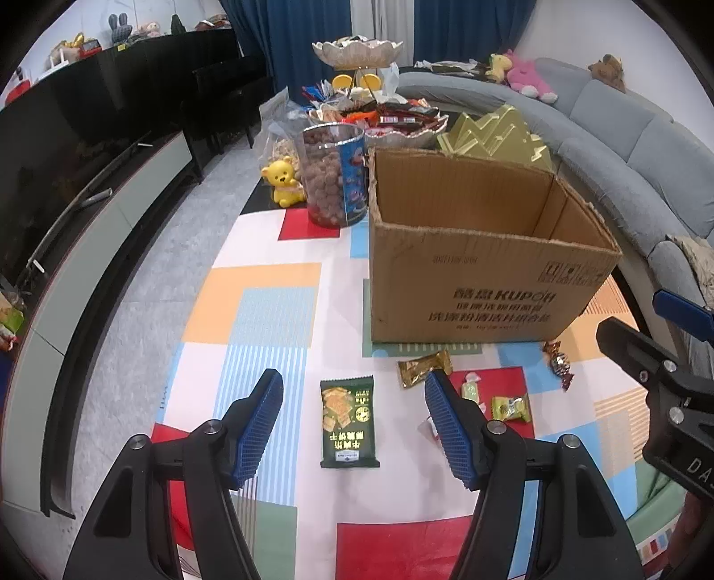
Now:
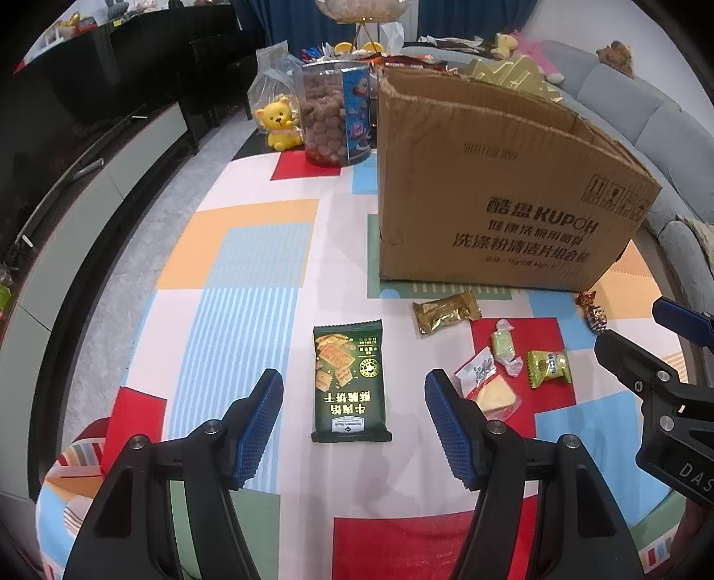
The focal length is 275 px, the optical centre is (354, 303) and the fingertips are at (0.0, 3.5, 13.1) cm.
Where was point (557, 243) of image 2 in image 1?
[518, 312]
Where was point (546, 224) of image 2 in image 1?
[506, 300]
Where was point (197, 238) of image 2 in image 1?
[216, 296]
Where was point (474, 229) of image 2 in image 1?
[445, 309]
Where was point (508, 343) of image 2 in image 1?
[474, 392]
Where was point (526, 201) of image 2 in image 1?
[487, 288]
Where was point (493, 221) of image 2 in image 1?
[460, 303]
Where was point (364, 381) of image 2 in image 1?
[359, 424]
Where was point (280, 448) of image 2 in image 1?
[297, 472]
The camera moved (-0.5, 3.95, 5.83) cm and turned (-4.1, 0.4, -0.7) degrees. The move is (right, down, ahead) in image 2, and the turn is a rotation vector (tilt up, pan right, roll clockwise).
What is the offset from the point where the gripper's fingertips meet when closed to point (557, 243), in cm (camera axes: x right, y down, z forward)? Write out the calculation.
Match in image 1: (518, 312)
Lens distortion: too large to triangulate
Depth by eye ≈ 16.4 cm
Right of the camera ≈ 15.5 cm
Down from the camera ≈ -4.6 cm
Offset = (right, down, depth) − fingertips = (15.5, -4.6, 16.4) − (0.0, 3.5, 13.1) = (15.5, -8.1, 3.3) cm
If I closed now, would that point be between the fingertips? no
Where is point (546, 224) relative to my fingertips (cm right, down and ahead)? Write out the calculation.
Match in image 1: (506, 300)
Lens distortion: too large to triangulate
Depth by eye ≈ 15.2 cm
Right of the camera ≈ 13.5 cm
Down from the camera ≈ -5.6 cm
Offset = (right, down, depth) − fingertips = (13.5, -5.6, 15.2) − (0.0, 3.5, 13.1) = (13.5, -9.1, 2.1) cm
If I closed now, would that point be between the fingertips? no
